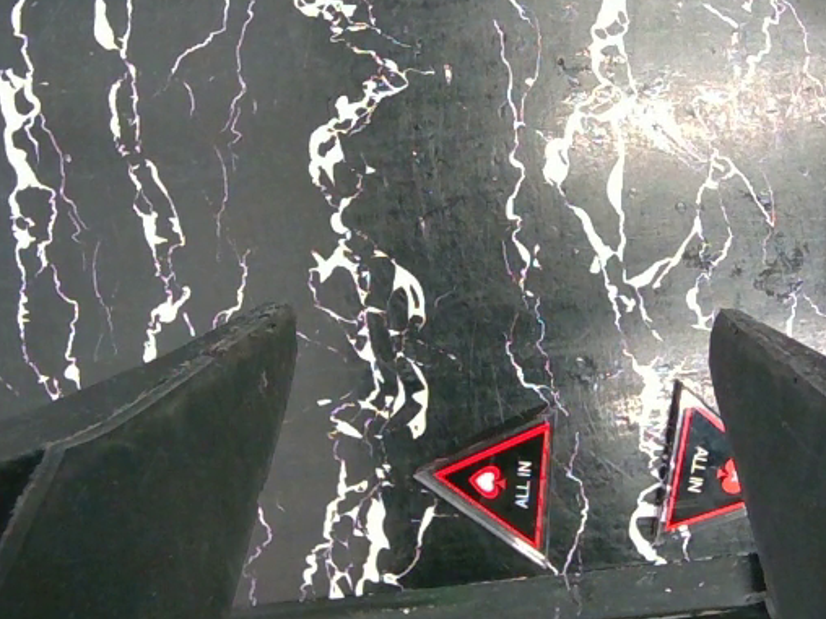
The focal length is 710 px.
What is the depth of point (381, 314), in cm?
32.2
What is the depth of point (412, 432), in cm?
32.1
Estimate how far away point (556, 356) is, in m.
0.316
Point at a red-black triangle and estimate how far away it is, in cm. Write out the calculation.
Pixel: (486, 480)
Edge pixels: (429, 488), (546, 491)
Span in the image = sqrt((546 - 429)**2 + (491 - 488)**2) = 117 px
Real span ~ 5.2 cm
Depth = focal length * real span / span in the image = 710 * 5.2 / 117 = 31.6 cm
